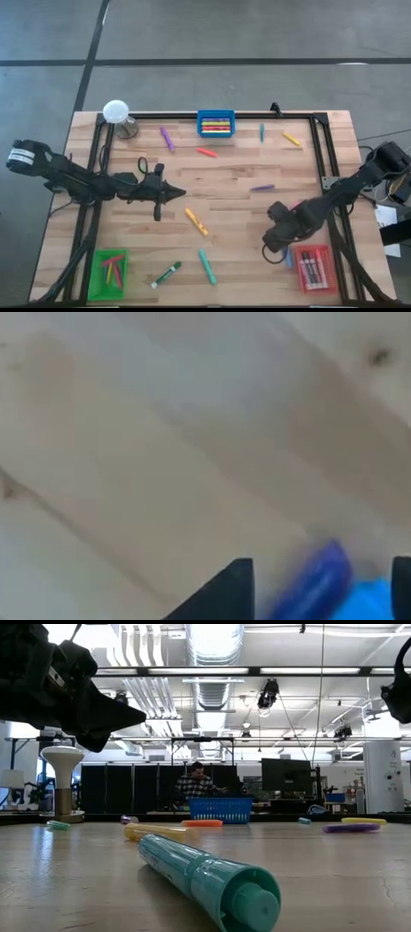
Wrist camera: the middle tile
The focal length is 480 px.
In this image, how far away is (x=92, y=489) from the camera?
0.161 m

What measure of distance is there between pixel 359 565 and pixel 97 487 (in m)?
0.087

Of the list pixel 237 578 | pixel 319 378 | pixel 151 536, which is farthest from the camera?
pixel 151 536

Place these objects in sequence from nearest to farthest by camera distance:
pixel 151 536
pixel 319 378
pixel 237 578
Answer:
pixel 237 578, pixel 319 378, pixel 151 536

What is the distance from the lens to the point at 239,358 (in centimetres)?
14.3

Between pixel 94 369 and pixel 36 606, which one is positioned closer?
pixel 94 369

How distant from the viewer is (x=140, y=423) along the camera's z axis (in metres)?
0.153

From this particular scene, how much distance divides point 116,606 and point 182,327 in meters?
0.094

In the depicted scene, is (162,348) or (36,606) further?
(36,606)

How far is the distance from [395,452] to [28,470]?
0.114 m

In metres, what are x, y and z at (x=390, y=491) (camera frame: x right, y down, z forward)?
(0.056, 0.008, 0.141)

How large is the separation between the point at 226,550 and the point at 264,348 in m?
0.064

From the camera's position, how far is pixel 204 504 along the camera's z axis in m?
0.154

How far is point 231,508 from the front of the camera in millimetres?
153

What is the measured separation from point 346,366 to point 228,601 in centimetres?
8.4

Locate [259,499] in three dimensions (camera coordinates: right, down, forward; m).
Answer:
(0.017, 0.011, 0.150)

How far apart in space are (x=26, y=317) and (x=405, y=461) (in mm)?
119

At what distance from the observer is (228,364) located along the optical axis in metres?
0.144

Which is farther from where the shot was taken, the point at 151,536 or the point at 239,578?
the point at 151,536

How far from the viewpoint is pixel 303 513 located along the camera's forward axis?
148 mm

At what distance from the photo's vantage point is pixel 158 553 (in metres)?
0.162

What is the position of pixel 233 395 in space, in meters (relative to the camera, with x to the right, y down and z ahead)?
(0.009, -0.020, 0.145)

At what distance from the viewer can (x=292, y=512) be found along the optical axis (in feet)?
0.488
